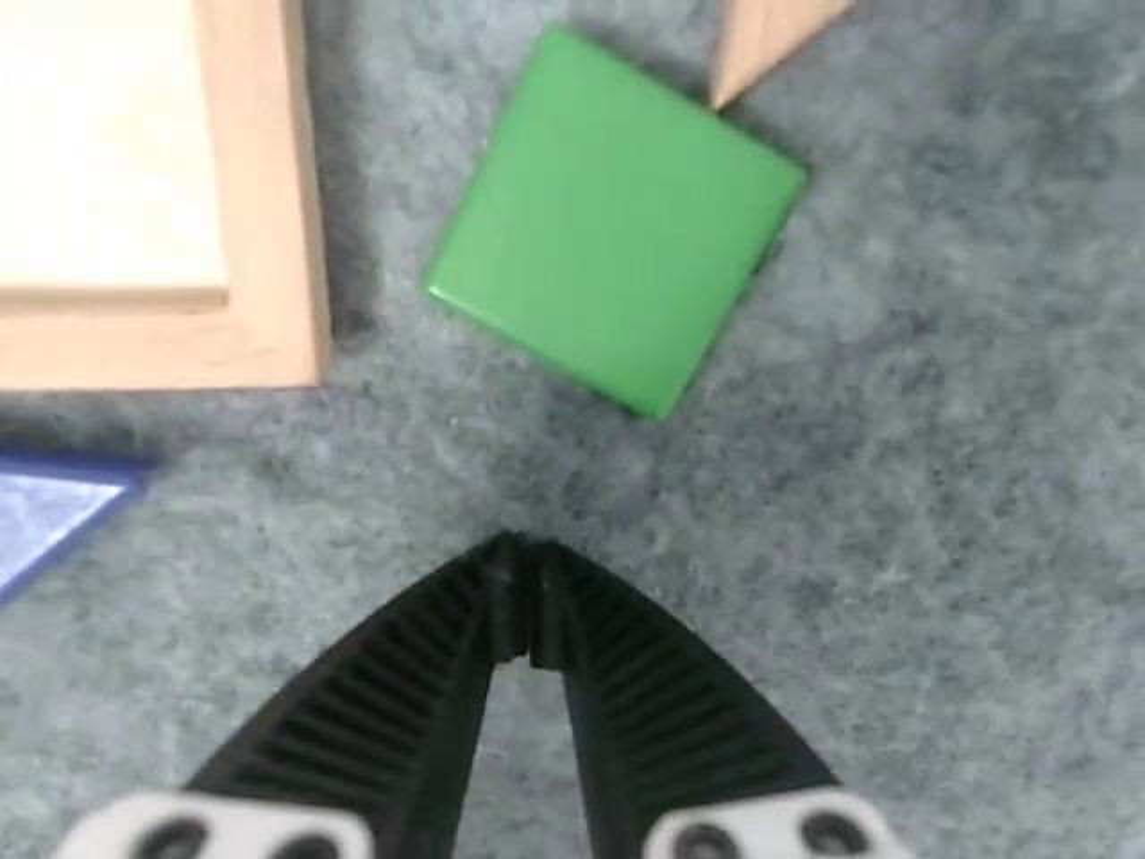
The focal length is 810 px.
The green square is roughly 3 centimetres across.
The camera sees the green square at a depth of 10 centimetres.
